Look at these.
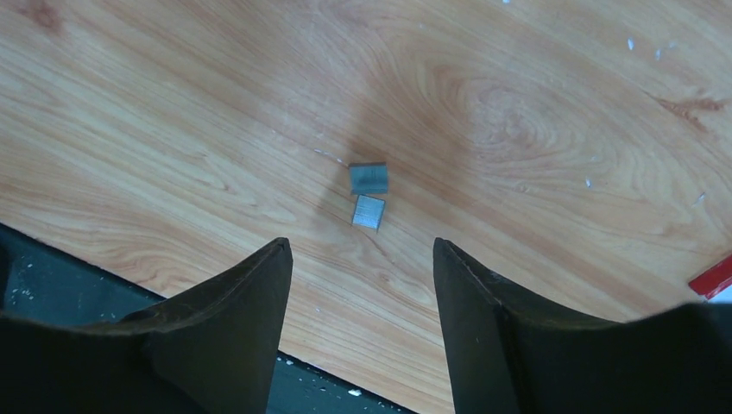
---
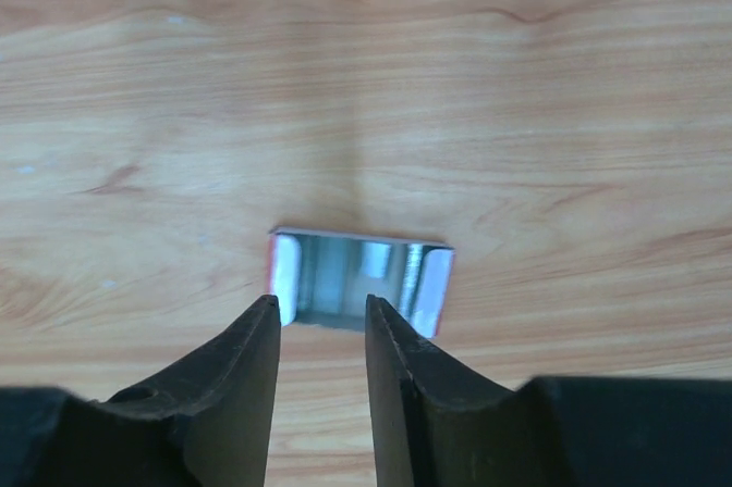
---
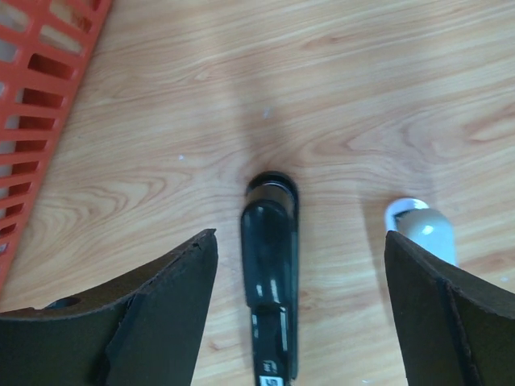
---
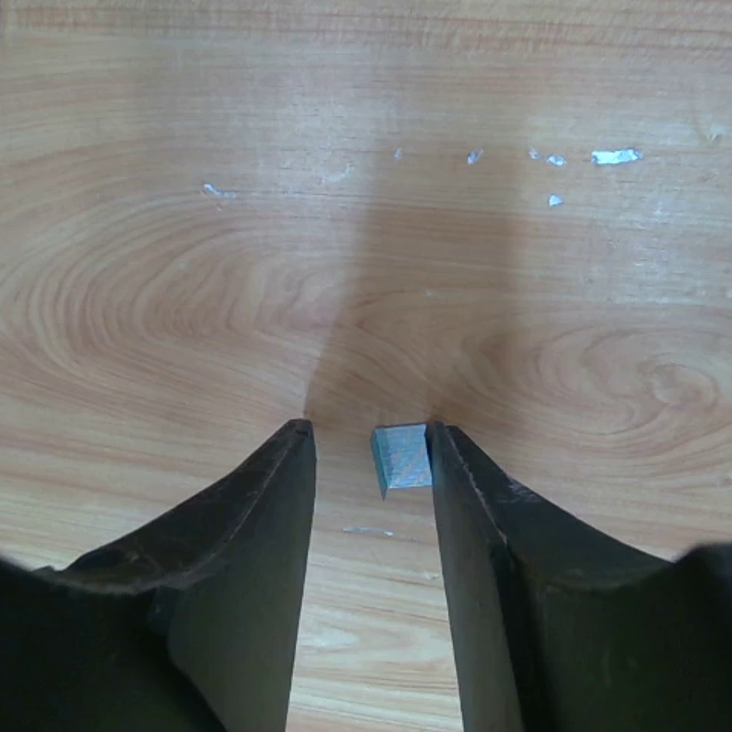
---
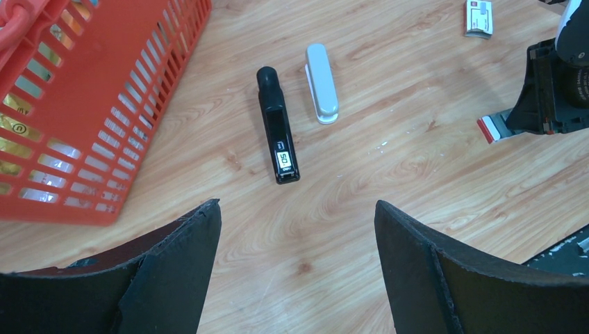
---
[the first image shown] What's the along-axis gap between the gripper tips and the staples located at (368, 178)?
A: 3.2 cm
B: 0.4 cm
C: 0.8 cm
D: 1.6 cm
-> A
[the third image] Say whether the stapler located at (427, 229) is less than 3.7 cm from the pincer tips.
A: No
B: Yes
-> A
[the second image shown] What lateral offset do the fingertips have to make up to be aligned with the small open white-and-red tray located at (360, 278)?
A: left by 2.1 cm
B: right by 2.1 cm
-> B
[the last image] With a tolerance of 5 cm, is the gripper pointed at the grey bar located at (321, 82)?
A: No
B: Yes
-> A
